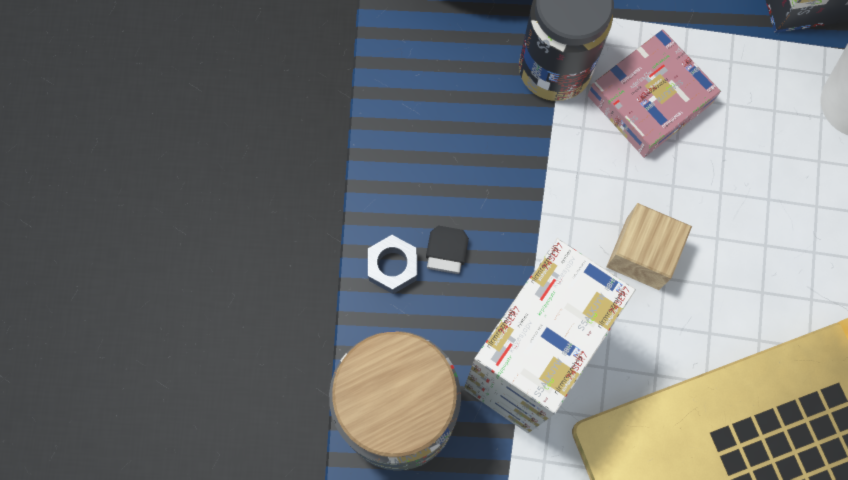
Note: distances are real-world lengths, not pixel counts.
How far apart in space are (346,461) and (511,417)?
0.133m

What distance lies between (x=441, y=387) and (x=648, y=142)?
0.295 meters

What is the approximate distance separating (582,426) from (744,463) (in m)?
0.126

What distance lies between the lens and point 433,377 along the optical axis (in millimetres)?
687

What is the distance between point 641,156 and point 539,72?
11.6cm

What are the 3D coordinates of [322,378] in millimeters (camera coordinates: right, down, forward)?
(-140, 191, 1436)

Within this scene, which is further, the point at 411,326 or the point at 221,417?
the point at 221,417

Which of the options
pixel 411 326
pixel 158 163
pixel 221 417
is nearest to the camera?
pixel 411 326

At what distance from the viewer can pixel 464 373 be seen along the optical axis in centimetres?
82.9

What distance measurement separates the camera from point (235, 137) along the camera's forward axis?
1.525 metres

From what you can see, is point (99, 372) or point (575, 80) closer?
point (575, 80)

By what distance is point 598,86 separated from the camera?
2.821 feet

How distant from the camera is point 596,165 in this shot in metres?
0.872

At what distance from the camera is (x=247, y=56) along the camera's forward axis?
1558mm

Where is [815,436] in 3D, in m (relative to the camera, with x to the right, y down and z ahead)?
(0.302, 0.152, 0.805)

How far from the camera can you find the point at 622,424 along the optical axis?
0.806 m

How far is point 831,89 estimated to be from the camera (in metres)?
0.854
